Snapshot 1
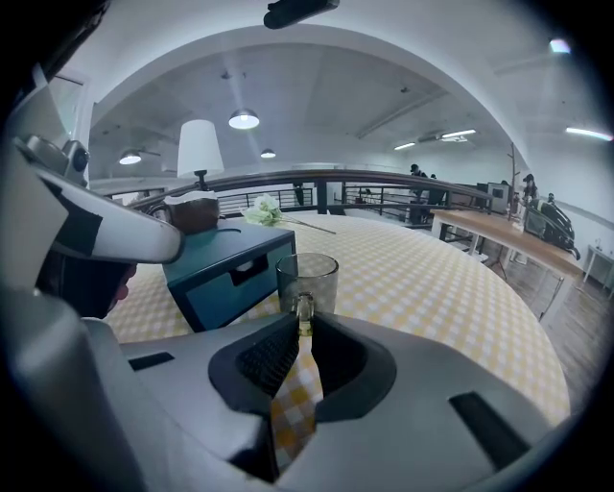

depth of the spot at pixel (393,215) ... 3.29 meters.
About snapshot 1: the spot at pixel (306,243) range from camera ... 0.32 meters.
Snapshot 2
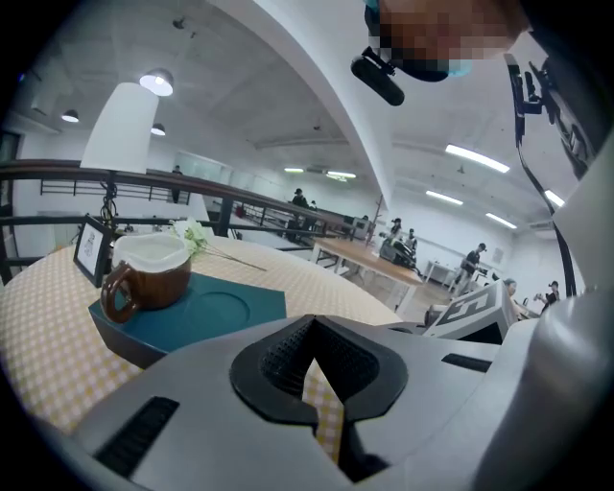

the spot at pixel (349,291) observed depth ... 0.47 meters.
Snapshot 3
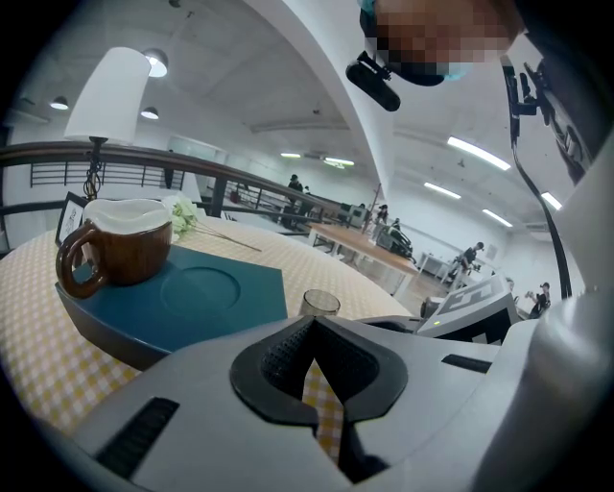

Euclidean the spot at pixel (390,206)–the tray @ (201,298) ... 5.97 meters.
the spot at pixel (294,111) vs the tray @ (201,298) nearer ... The tray @ (201,298).
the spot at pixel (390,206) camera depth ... 4.98 meters.
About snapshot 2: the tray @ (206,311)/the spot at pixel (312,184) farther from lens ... The spot at pixel (312,184).
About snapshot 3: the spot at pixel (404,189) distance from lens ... 4.64 meters.
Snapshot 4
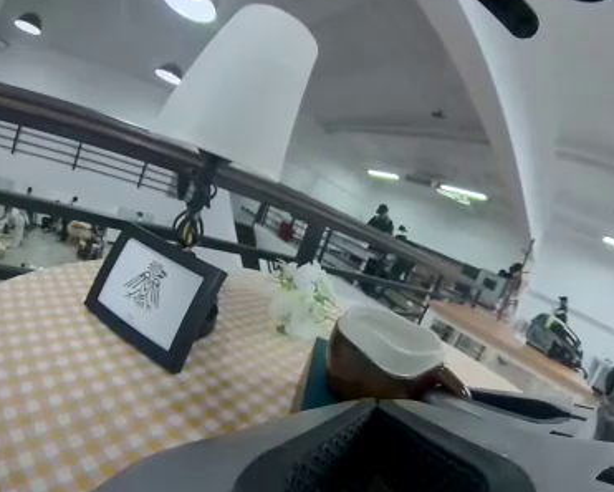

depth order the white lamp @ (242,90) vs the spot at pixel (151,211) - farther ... The spot at pixel (151,211).
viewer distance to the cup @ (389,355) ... 0.14 meters.
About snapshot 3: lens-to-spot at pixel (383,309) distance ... 0.32 meters.
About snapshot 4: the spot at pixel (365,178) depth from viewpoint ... 5.76 meters.
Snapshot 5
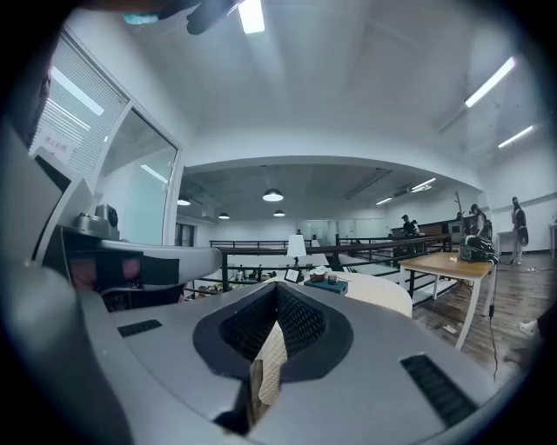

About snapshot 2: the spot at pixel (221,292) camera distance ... 0.18 meters.
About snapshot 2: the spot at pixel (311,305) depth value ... 0.34 meters.
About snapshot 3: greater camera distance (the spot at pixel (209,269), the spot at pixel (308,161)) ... The spot at pixel (308,161).
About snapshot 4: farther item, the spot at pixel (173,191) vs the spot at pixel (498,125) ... The spot at pixel (173,191).
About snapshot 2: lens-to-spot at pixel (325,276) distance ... 0.54 meters.
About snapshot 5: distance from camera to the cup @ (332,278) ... 0.71 meters.
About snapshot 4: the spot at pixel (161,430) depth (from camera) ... 0.16 meters.
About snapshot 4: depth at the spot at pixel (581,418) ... 0.06 meters.
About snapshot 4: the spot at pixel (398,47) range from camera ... 2.50 meters.
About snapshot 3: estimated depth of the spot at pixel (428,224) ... 4.40 meters.
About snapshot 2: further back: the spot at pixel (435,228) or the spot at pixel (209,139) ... The spot at pixel (435,228).
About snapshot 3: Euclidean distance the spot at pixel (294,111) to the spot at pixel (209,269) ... 4.42 meters.
